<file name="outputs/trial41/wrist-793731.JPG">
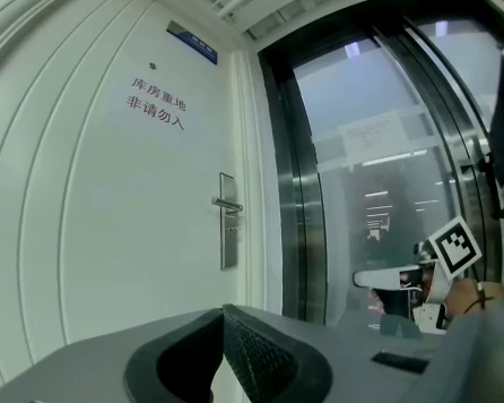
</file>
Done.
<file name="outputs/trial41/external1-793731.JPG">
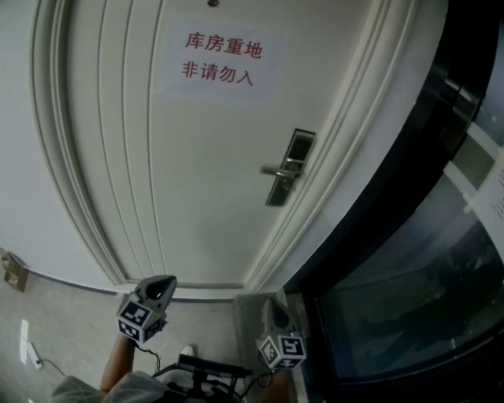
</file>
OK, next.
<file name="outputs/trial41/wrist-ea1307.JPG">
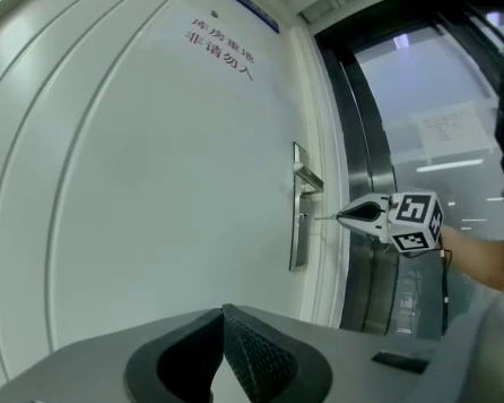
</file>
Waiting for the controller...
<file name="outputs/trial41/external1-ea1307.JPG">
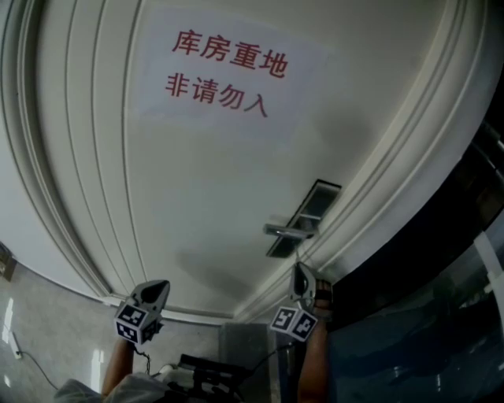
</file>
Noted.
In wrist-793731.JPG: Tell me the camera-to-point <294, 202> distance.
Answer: 35 inches.
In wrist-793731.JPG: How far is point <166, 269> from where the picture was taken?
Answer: 14 inches.
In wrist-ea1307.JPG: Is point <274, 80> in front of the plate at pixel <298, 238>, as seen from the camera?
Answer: No.
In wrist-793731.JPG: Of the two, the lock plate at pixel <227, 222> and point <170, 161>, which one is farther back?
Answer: The lock plate at pixel <227, 222>.
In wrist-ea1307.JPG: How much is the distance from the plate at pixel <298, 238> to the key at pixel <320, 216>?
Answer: 4 inches.
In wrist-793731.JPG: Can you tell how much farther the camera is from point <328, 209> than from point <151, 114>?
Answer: 19 inches.
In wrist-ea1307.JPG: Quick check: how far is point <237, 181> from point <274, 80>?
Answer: 15 inches.
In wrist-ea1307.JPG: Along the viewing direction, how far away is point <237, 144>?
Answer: 13 inches.
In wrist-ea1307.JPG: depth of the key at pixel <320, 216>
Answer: 19 inches.
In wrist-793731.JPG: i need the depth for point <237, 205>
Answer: 21 inches.
